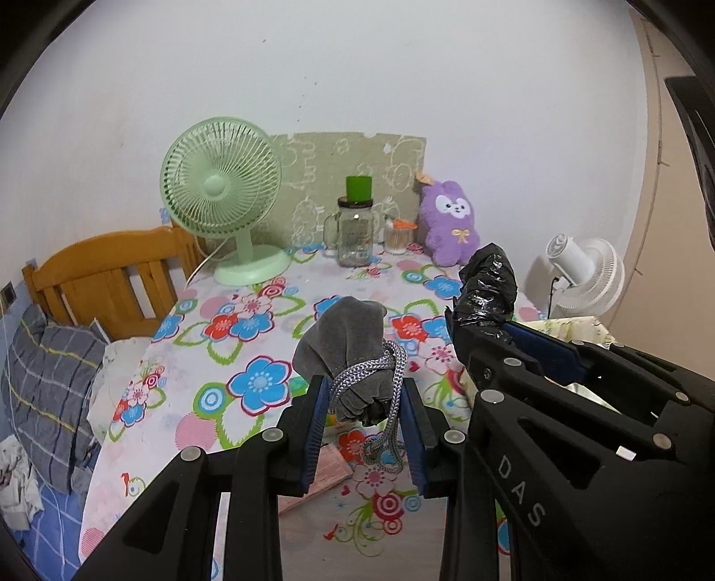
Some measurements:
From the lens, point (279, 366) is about 34.0 centimeters away.
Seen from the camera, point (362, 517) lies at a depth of 19.2 centimeters.
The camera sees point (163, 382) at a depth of 29.5 centimeters.
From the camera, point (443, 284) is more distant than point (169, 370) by 21.3 centimeters.
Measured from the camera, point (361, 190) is 49.2 centimeters away.
